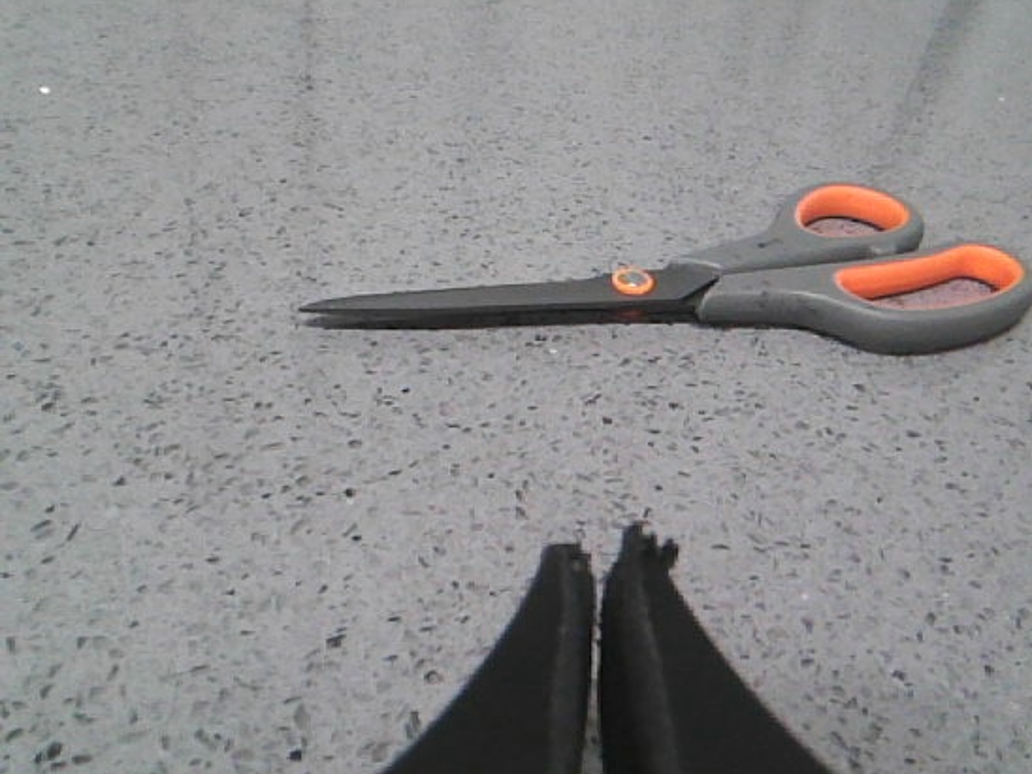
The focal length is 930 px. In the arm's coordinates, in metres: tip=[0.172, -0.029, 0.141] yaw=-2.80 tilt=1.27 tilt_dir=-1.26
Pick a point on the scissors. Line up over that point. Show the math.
Scissors: pixel (754, 279)
Where the gripper would land: (565, 771)
Error right in the picture: about 0.045 m
Error up in the picture: about 0.134 m
Picture right, in the arm's axes = (cos(yaw), sin(yaw)) = (cos(-2.80), sin(-2.80)) = (-0.942, -0.335)
Picture up, in the arm's axes = (-sin(yaw), cos(yaw)) = (0.335, -0.942)
Move = error right * picture right + error up * picture up = 0.045 * (-0.942, -0.335) + 0.134 * (0.335, -0.942) = (0.003, -0.141) m
Target = tip + move = (0.172, -0.029) + (0.003, -0.141) = (0.175, -0.170) m
Length of the move = sqrt(0.003^2 + (-0.141)^2) = 0.141 m
Lined up before moving (within 0.02 m)? 0.141 >= 0.02, so no
